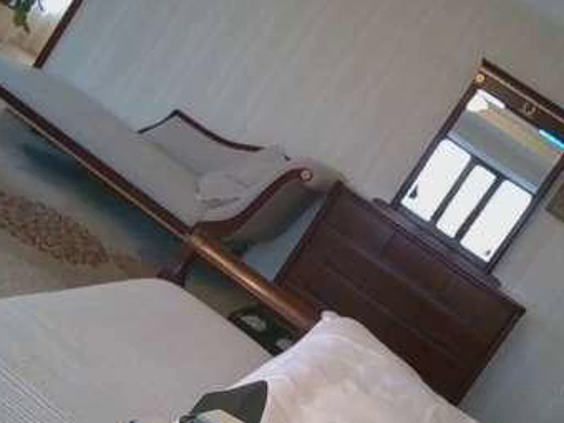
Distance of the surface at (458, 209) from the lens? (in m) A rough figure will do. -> 3.7 metres
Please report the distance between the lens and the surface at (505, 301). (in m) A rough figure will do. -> 3.1 metres
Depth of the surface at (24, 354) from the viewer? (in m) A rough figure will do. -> 1.2 metres
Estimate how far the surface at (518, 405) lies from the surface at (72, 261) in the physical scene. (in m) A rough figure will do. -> 2.5 metres
